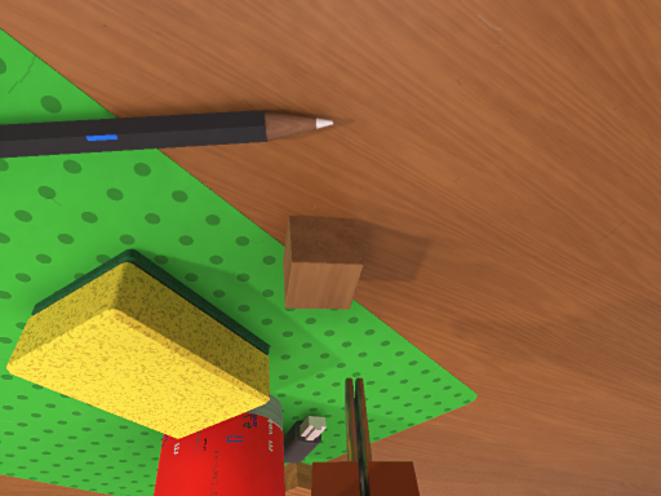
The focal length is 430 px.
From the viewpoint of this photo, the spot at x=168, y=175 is 0.142 m away.
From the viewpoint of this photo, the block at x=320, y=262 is 0.144 m away.
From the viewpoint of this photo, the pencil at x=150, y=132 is 0.121 m away.
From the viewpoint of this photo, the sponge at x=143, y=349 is 0.155 m away.
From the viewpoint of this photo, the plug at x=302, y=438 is 0.273 m away.
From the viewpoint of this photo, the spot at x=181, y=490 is 0.205 m away.
